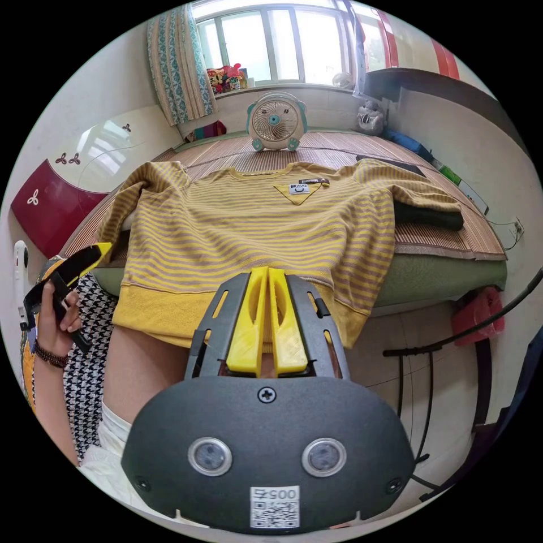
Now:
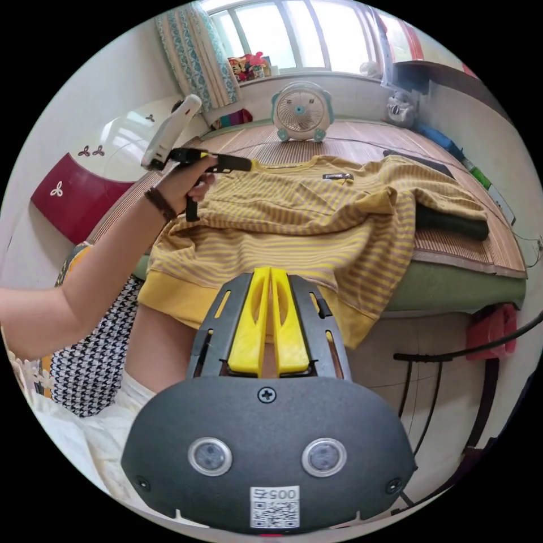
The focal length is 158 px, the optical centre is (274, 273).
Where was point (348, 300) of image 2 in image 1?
[340, 297]
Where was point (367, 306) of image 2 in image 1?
[357, 303]
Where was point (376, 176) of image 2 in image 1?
[351, 177]
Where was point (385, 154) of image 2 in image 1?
[358, 158]
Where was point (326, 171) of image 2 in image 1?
[302, 177]
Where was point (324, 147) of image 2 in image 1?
[298, 155]
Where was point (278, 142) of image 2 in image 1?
[252, 152]
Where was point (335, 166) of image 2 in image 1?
[311, 171]
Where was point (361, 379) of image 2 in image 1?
[358, 378]
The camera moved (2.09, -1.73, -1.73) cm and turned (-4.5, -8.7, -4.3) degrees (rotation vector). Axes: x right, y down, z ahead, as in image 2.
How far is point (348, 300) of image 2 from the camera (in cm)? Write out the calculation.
Match in image 1: (340, 297)
Lens distortion: too large to triangulate
Depth ≈ 29.1 cm
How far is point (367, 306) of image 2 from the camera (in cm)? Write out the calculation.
Match in image 1: (357, 303)
Lens distortion: too large to triangulate
Depth ≈ 30.0 cm
